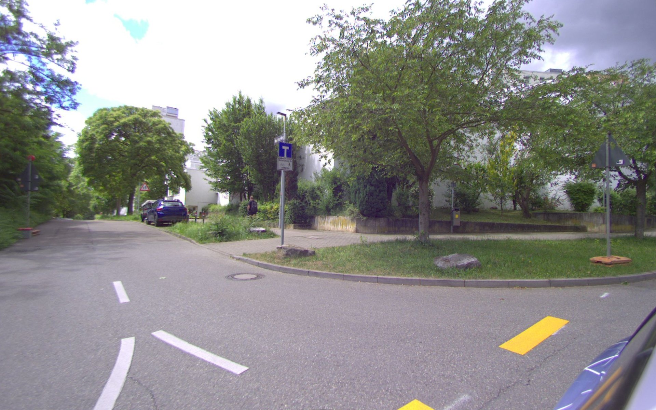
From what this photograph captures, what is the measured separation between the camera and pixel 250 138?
2301 cm

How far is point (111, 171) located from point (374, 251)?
3145 cm

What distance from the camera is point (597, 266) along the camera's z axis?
7.23 m

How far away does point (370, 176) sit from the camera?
15813 millimetres

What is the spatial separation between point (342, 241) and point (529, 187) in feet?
40.8

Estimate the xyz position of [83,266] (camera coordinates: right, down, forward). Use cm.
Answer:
(-531, 139, 751)

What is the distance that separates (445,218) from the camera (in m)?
17.1

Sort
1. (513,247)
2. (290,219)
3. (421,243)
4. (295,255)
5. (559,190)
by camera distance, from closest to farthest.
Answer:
1. (295,255)
2. (421,243)
3. (513,247)
4. (290,219)
5. (559,190)

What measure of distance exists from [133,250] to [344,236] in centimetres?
762

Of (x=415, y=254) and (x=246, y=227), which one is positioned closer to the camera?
(x=415, y=254)

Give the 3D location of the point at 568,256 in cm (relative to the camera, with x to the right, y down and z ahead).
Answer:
(605, 132, 839)

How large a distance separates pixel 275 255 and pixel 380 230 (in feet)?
27.9

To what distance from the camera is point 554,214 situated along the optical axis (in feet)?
62.1

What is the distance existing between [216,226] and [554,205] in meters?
18.3

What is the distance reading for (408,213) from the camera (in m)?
16.9

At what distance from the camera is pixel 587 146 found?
477 inches

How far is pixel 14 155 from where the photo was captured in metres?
12.6

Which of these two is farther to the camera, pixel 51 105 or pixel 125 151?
pixel 125 151

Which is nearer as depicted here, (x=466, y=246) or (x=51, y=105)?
(x=466, y=246)

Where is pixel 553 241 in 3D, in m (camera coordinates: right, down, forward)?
(8.23, 1.40, 12.14)

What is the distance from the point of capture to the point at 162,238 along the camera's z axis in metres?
13.3

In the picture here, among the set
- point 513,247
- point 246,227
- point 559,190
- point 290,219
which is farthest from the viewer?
point 559,190

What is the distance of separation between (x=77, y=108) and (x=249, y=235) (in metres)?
10.0
